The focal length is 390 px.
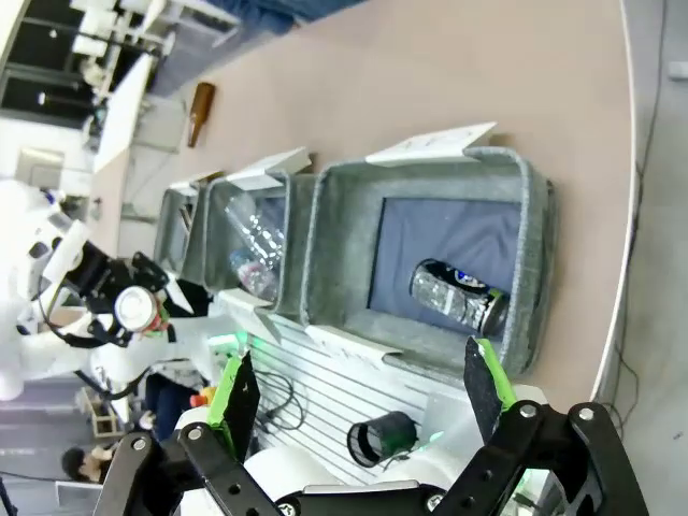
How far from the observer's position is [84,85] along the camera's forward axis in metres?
4.819

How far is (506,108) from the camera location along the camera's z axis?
428 mm

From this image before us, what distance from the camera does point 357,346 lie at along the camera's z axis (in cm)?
44.2

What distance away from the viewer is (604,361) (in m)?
0.338

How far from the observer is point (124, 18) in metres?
3.852

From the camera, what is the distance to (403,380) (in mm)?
682

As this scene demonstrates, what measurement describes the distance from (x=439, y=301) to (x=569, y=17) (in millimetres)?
398

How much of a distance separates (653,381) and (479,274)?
96.5 cm

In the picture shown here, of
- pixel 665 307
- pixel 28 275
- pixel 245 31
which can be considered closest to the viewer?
pixel 28 275

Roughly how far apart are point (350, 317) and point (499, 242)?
235 millimetres

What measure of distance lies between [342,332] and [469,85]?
0.371m

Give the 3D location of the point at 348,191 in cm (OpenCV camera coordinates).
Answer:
(0.6, -10.3, 54.3)

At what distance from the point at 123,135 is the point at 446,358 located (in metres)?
2.245

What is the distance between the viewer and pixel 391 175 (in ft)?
1.658

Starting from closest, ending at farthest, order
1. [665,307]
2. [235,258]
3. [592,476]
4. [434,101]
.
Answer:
1. [592,476]
2. [434,101]
3. [235,258]
4. [665,307]

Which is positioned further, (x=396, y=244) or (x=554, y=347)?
(x=396, y=244)

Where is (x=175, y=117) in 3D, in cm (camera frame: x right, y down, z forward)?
(-99.9, -87.6, 206.1)

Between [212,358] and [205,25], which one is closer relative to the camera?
[212,358]

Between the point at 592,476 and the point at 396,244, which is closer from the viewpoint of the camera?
the point at 592,476

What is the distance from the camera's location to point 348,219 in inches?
21.75

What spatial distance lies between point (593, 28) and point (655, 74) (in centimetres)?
96.6

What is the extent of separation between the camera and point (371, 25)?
59.5 centimetres

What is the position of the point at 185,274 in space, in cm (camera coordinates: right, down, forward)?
(-34.8, 2.0, 81.0)
